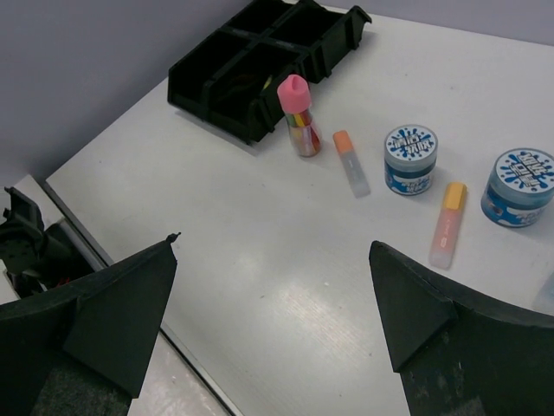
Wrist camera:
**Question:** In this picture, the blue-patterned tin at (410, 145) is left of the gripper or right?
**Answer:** Right

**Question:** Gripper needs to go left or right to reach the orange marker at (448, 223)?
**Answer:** Right

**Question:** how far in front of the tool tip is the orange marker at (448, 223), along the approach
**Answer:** Roughly 16.7 cm

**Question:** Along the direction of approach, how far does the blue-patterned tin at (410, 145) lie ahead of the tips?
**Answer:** Roughly 24.3 cm

